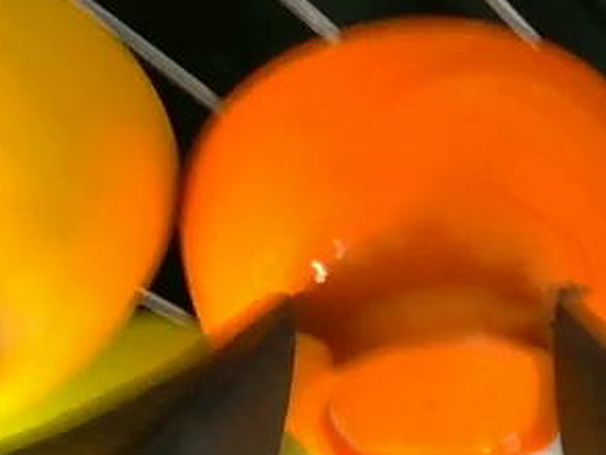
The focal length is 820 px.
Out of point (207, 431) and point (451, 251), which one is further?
point (451, 251)

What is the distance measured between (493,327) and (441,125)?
0.038 metres

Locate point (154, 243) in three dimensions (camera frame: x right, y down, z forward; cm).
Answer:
(-3.0, 0.3, 17.9)

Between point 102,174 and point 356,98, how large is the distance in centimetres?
5.0

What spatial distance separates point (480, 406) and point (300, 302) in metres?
0.041

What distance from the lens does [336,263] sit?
5.87 inches

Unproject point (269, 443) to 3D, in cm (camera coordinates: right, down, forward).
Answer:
(-0.5, 3.5, 13.5)

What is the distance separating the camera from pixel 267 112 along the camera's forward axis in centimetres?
16.1

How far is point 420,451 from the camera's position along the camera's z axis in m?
0.166

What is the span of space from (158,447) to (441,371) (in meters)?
0.072

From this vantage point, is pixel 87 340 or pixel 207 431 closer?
pixel 207 431

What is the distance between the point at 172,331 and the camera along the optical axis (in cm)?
22.1

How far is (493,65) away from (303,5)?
0.231ft

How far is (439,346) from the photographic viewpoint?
0.141 m

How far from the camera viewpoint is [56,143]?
0.152 m

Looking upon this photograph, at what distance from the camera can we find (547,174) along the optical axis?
14.8cm

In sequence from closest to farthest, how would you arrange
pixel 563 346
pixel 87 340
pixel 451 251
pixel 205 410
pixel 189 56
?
pixel 205 410
pixel 563 346
pixel 451 251
pixel 87 340
pixel 189 56

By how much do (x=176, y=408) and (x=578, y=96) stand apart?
0.332 ft

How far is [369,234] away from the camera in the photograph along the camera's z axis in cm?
14.8

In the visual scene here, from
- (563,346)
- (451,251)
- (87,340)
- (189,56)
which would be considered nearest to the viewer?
(563,346)

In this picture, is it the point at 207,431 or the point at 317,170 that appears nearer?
the point at 207,431

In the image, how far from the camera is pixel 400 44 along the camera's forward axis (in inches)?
6.07

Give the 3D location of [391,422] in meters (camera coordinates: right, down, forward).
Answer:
(0.018, 0.038, 0.159)
